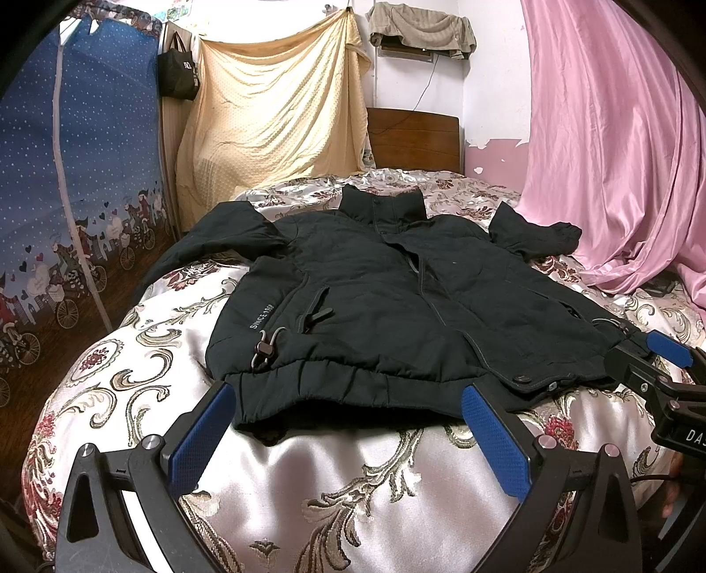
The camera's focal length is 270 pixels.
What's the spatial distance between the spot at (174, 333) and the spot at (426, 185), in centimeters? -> 121.7 centimeters.
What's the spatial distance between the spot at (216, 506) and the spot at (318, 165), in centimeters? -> 155.0 centimeters.
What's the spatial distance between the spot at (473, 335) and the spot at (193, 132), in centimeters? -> 165.4 centimeters.
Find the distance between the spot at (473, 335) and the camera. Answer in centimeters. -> 23.5 centimeters.
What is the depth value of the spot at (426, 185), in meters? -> 1.153 meters.
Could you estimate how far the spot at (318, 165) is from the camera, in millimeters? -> 1366 millimeters.
